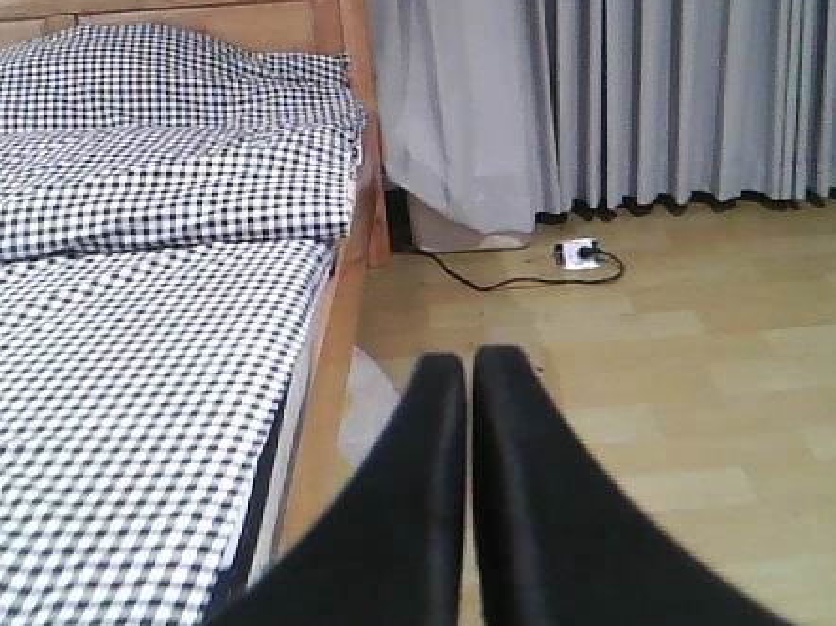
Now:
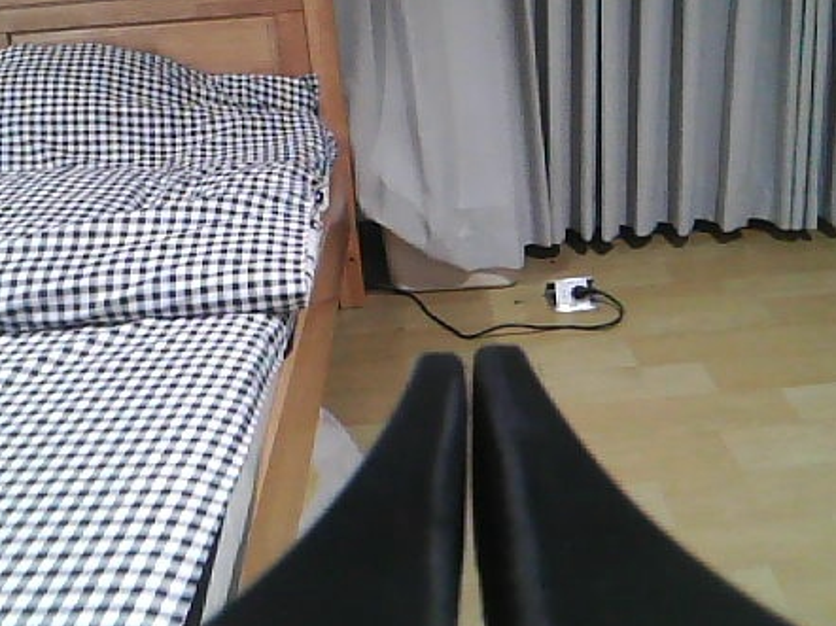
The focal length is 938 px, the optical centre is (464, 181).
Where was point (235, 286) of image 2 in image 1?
[289, 216]
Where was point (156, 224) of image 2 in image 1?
[221, 167]
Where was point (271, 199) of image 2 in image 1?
[316, 150]
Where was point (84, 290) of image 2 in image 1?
[165, 217]
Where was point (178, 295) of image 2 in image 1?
[242, 223]
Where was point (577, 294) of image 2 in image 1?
[583, 253]
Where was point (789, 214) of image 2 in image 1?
[779, 186]
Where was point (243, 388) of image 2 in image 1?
[296, 297]
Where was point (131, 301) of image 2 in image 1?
[203, 227]
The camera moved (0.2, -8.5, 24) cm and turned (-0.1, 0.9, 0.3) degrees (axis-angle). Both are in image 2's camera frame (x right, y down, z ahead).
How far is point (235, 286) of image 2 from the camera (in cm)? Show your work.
In image 1: (289, 216)
Lens distortion: small
With the camera's turn undone = (289, 216) rotated by (0.1, -0.9, -0.3) degrees = (274, 215)
Parallax in y = 215 - 286 = -71 px
Pixels from centre = 215 - 181 = 34 px
Depth = (focal length * move down - pixels from centre * move ahead) / parallax = (938 * (-8.5) - 34 * 24) / (-71) = (-7973 - 816) / (-71) = -8789 / (-71) = 123.8 cm
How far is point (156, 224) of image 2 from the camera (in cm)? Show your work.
In image 1: (221, 167)
Lens distortion: small
With the camera's turn undone = (221, 167) rotated by (0.1, -0.9, -0.3) degrees = (205, 167)
Parallax in y = 167 - 224 = -57 px
Pixels from centre = 167 - 181 = -14 px
Depth = (focal length * move down - pixels from centre * move ahead) / parallax = (938 * (-8.5) - (-14) * 24) / (-57) = (-7973 - (-336)) / (-57) = -7637 / (-57) = 134.0 cm
